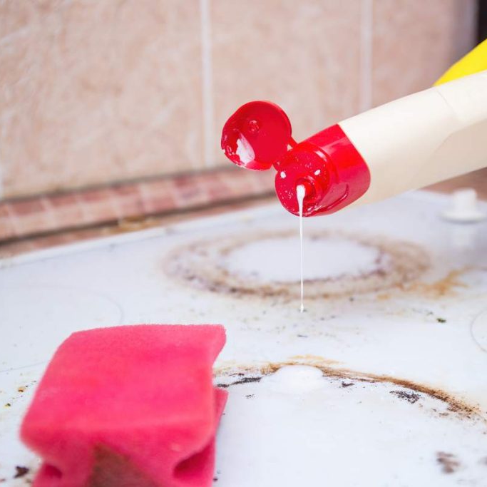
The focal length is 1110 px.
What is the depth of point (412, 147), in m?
0.646
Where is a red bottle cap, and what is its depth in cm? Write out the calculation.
Position in the image: (299, 162)
Opposite edges: (226, 122), (364, 193)
Apparent size = sqrt((364 - 226)^2 + (193 - 122)^2) = 155 px
Real size: about 8.7 cm
Depth = focal length * real size / apparent size = 1110 * 8.7 / 155 = 62.3 cm
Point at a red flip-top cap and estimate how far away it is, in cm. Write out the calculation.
Position in the image: (257, 135)
Opposite edges: (227, 157), (286, 115)
Apparent size = sqrt((286 - 227)^2 + (157 - 115)^2) = 72 px
Real size: about 4.1 cm
Depth = focal length * real size / apparent size = 1110 * 4.1 / 72 = 63.2 cm
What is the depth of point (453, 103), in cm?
66.2
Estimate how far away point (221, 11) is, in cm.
100.1
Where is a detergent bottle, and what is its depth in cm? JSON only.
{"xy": [400, 135], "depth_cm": 63.9}
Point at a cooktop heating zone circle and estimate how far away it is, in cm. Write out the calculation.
Position in the image: (282, 264)
Opposite edges: (164, 267), (429, 262)
Apparent size = sqrt((429 - 164)^2 + (267 - 262)^2) = 265 px
Real size: about 19.3 cm
Depth = focal length * real size / apparent size = 1110 * 19.3 / 265 = 80.8 cm
